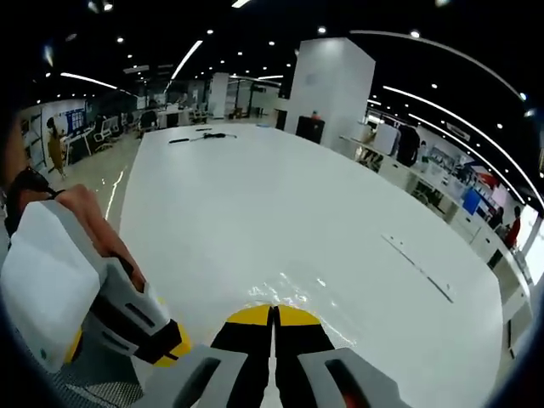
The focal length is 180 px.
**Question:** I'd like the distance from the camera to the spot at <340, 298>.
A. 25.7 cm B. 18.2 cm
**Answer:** A

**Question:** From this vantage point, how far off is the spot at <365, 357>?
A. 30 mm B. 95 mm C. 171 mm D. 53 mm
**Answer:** C

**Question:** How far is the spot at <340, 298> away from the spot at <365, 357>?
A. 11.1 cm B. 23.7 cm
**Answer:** A

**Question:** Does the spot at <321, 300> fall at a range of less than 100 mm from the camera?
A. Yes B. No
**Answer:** B

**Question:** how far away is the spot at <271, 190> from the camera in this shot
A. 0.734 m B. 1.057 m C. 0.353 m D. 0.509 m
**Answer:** D

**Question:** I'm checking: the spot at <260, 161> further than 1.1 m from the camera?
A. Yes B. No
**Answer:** B

